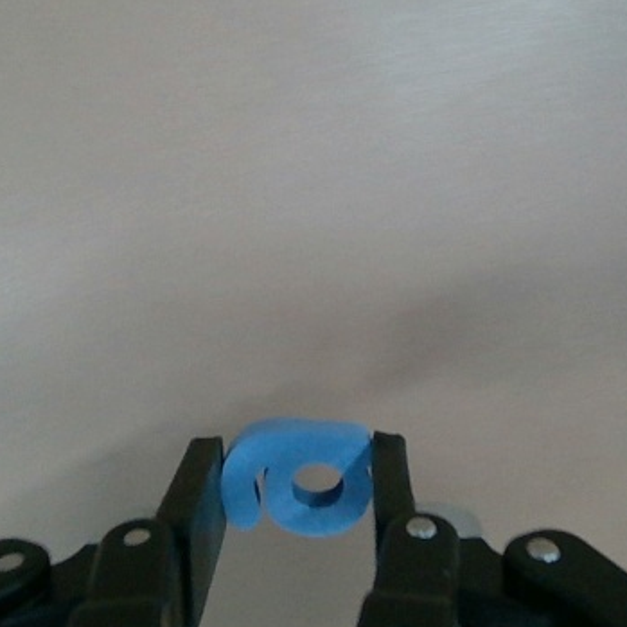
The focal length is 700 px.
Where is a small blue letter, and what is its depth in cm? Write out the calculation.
Location: (270, 491)
Endpoints: (297, 419), (297, 534)
Size in the image = 534 - 419 = 115 px
Actual size ~ 2.5 cm
Depth = focal length * actual size / size in the image = 700 * 2.5 / 115 = 15.2 cm
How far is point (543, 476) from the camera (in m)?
0.215
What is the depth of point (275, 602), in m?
0.217
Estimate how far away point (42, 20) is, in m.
0.210
